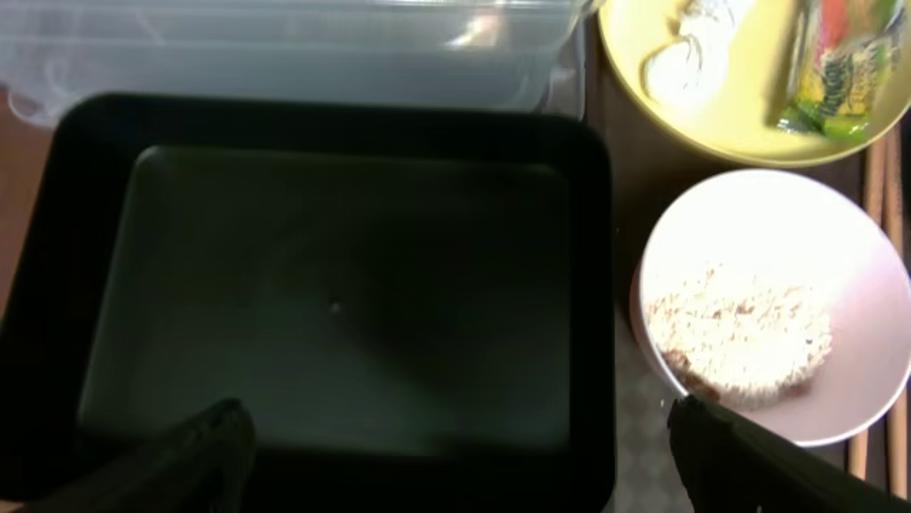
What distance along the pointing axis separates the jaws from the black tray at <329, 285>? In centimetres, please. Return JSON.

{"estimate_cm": 14.2}

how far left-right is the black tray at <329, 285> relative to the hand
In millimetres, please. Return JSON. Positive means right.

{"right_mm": -68}

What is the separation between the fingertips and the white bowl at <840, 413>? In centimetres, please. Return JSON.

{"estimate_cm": 20.1}

